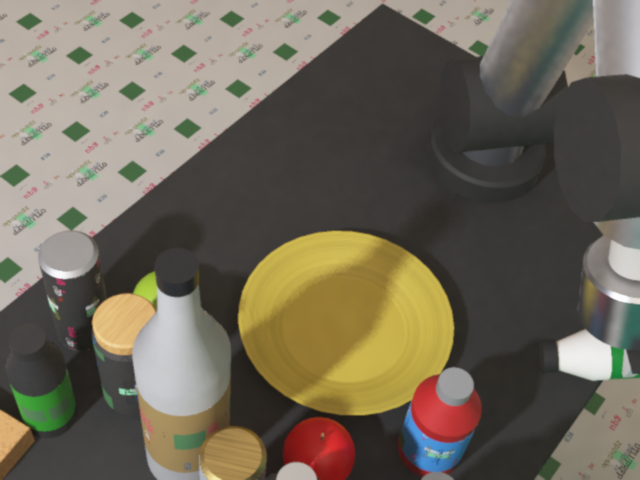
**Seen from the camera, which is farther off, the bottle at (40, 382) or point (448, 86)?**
point (448, 86)

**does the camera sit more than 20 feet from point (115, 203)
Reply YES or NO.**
NO

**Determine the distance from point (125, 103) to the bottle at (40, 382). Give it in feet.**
5.0

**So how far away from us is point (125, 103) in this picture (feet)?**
7.4

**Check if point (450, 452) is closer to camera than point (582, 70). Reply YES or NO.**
YES

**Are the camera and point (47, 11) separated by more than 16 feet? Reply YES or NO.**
NO

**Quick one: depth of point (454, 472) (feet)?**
3.0

